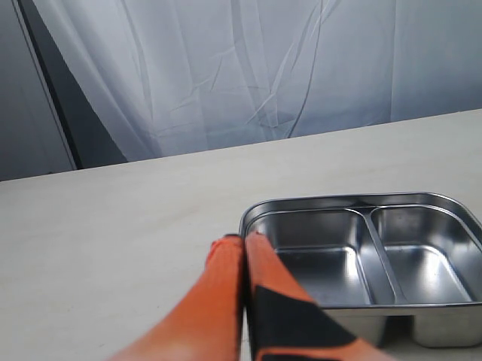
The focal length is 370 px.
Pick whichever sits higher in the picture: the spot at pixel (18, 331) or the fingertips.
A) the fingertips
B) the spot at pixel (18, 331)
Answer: A
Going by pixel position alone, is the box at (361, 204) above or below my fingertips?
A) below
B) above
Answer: B
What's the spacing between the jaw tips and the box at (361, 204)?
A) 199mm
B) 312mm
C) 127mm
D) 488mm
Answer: B
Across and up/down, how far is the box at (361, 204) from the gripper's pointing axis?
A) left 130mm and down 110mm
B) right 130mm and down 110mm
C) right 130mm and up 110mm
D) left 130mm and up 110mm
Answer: B
